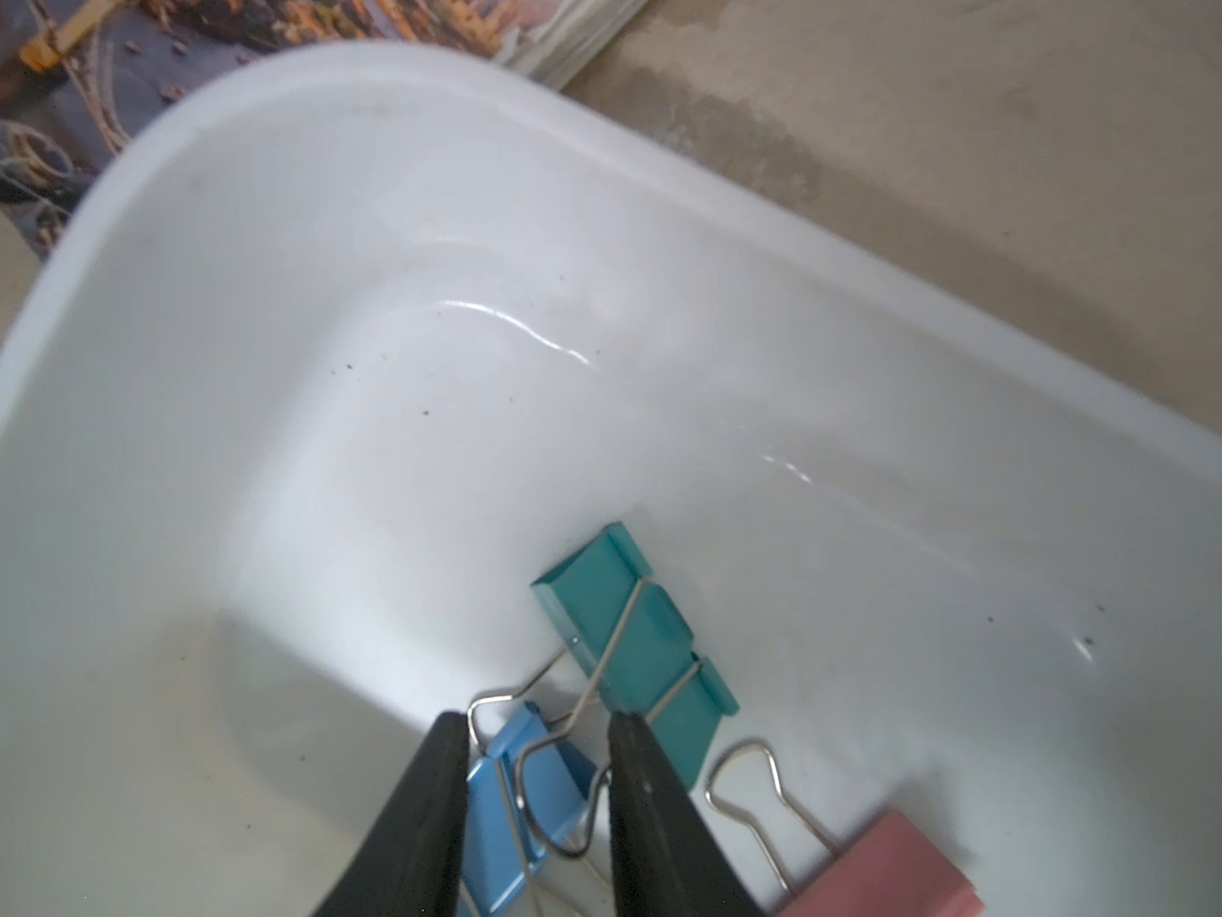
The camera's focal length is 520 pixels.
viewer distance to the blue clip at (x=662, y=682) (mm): 126
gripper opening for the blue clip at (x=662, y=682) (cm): 2.8
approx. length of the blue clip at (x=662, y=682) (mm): 57
